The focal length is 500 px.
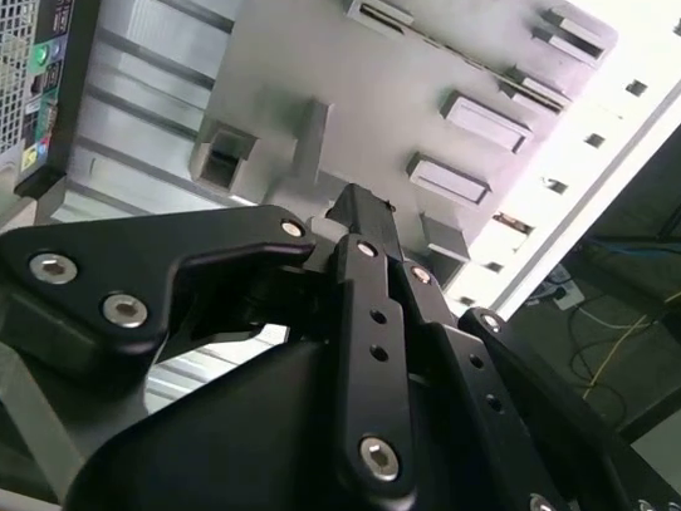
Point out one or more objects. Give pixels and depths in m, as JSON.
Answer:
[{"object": "plate", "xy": [342, 54], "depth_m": 0.308}]

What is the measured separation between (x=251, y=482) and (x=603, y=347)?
5.614ft

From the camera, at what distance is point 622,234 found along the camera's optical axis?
1291 millimetres

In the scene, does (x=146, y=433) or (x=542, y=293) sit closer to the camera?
(x=146, y=433)

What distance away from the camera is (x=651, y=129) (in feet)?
1.11

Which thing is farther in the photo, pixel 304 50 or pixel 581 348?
pixel 581 348

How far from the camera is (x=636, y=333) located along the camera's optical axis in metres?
1.51

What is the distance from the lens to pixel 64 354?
0.07 metres

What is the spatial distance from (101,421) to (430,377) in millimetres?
60

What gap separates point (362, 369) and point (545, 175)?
0.32 m

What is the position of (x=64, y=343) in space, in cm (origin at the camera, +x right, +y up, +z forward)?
(-3.8, -1.2, 6.8)

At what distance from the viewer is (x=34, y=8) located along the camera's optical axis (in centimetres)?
24.5

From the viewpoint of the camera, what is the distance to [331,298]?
0.11m

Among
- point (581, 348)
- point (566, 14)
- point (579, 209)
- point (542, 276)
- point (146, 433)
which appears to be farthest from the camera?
point (581, 348)

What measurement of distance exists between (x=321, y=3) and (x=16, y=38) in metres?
0.17

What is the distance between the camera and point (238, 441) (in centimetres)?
6.7

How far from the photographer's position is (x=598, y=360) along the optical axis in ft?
5.17

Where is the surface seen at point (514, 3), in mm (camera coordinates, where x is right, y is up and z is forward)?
(103, 150, 291)
